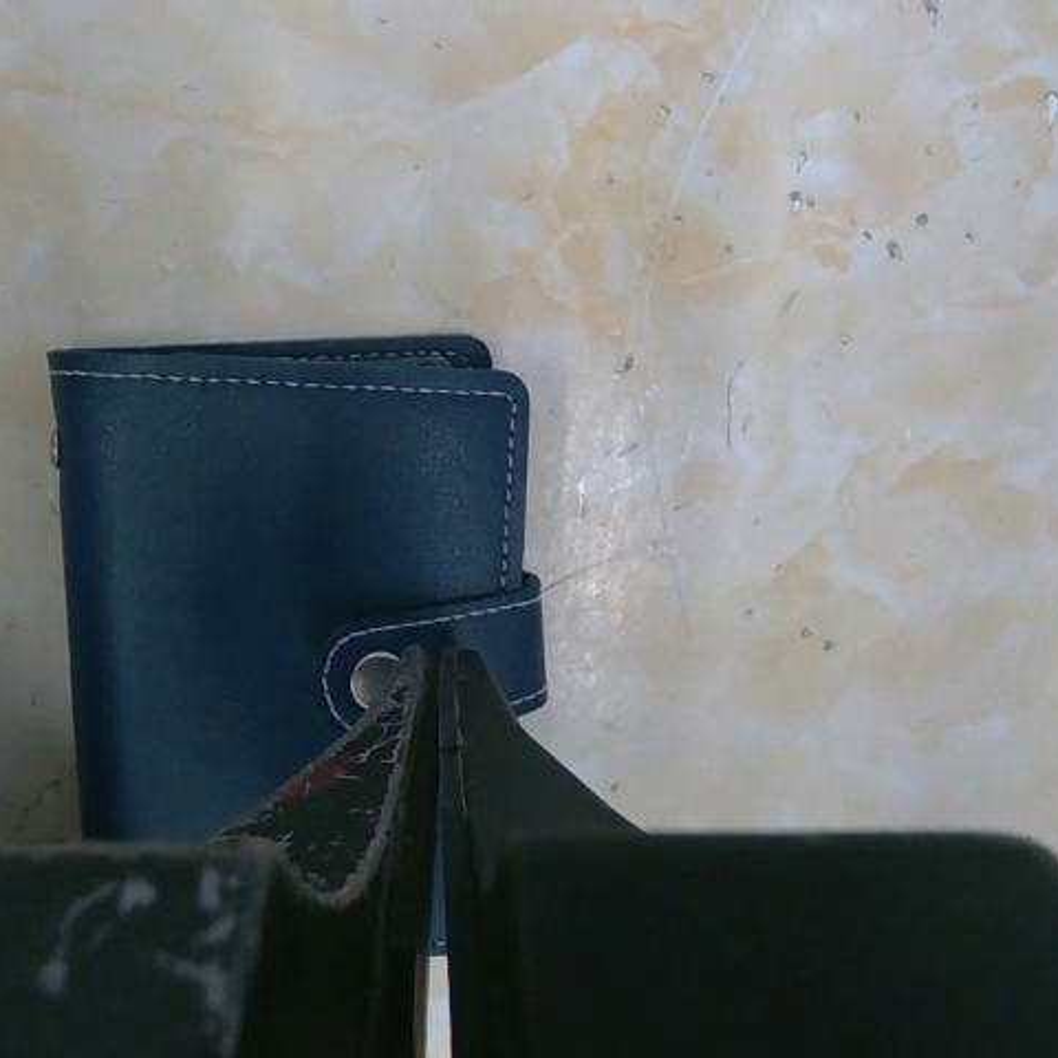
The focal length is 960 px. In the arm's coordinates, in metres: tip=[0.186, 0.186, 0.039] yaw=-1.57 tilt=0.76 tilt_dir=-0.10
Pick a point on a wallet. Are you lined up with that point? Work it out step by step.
Wallet: pixel (296, 472)
Going straight down, the gripper lands at: (432, 628)
Error right in the image: about -0.024 m
Error up in the image: about 0.030 m
Image right, in the arm's axes = (cos(yaw), sin(yaw)) = (cos(-1.57), sin(-1.57)) = (0.001, -1.000)
Image up, in the arm's axes = (-sin(yaw), cos(yaw)) = (1.000, 0.001)
Move = error right * image right + error up * image up = -0.024 * (0.001, -1.000) + 0.030 * (1.000, 0.001) = (0.030, 0.024) m
New position = tip + move = (0.186, 0.186) + (0.030, 0.024) = (0.216, 0.210) m
Length of the move = sqrt(0.030^2 + 0.024^2) = 0.038 m
Lined up (within 0.02 m)? 0.038 >= 0.02, so no
